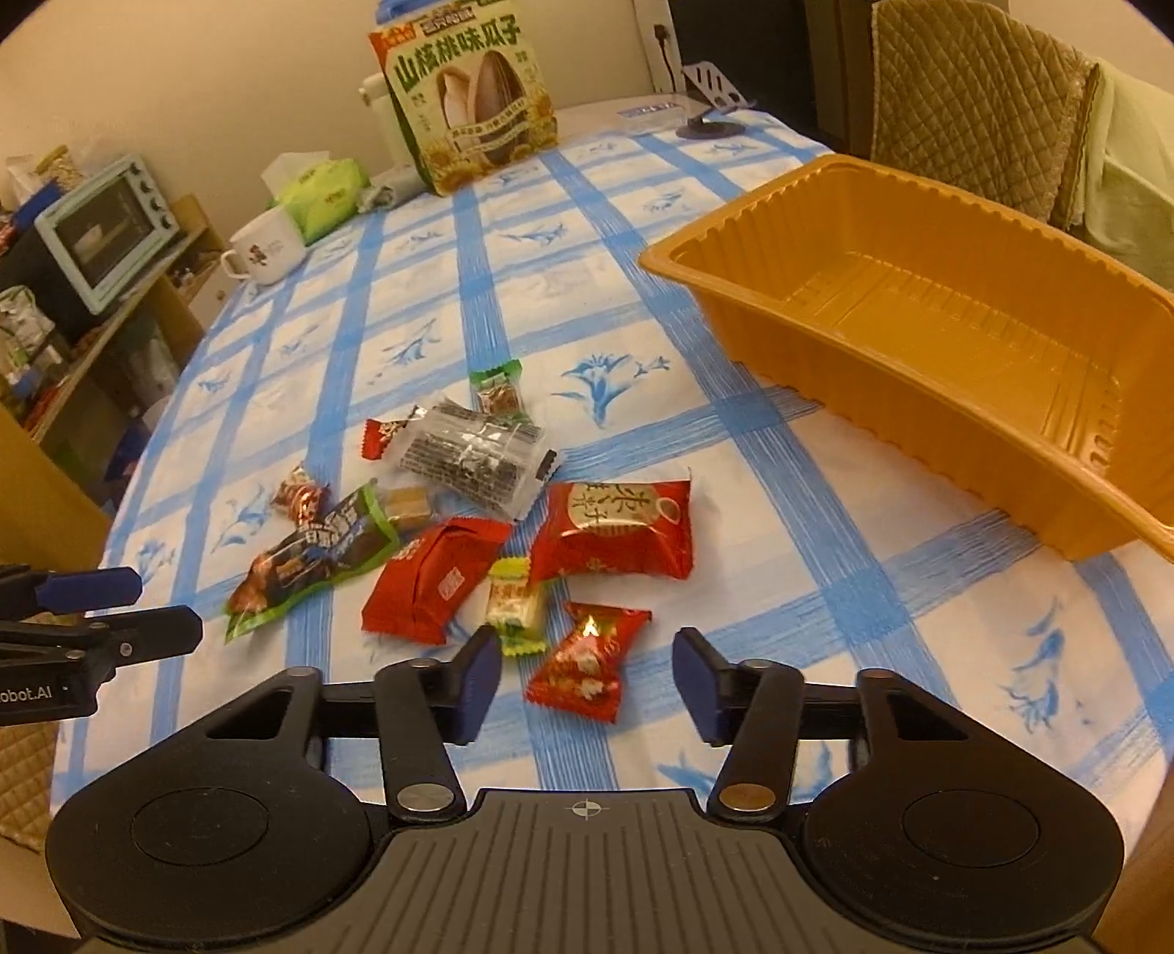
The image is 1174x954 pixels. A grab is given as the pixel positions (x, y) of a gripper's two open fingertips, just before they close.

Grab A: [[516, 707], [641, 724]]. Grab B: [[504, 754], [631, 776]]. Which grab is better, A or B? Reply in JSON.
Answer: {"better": "A", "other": "misses"}

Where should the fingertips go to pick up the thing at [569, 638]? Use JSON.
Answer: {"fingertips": [[528, 659], [650, 670]]}

